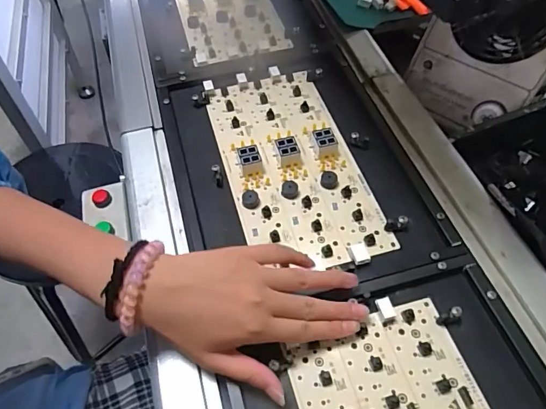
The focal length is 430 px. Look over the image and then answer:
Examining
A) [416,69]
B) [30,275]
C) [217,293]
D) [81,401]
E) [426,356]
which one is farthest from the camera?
[30,275]

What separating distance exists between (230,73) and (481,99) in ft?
0.97

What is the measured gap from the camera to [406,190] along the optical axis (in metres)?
0.43

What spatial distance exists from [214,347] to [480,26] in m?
0.45

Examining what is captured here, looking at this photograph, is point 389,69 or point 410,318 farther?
point 389,69

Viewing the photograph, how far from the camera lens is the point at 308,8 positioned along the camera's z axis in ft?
1.85

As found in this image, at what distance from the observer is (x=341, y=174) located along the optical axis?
43.9 cm

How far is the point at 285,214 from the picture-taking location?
41.4cm

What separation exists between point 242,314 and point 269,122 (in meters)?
0.25

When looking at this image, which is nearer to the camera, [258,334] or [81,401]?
[258,334]

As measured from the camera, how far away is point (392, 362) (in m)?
0.34

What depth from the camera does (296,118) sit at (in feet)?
1.60

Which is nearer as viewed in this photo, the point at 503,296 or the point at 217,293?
the point at 217,293

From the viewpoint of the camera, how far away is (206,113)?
1.635 feet

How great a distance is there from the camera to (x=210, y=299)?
294 mm

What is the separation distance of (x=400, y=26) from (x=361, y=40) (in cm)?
5.8

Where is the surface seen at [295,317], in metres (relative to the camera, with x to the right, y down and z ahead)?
(0.016, 0.083, 0.319)

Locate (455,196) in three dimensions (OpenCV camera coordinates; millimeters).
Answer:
(175, -8, 422)

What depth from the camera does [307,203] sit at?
1.372 feet

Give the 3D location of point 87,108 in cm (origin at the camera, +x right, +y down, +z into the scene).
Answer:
(-71.3, -36.9, 160.0)

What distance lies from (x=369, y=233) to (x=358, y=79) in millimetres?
214

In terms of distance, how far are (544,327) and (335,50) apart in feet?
1.22

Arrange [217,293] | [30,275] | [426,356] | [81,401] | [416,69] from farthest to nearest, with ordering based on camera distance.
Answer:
[30,275] > [416,69] > [81,401] > [426,356] > [217,293]
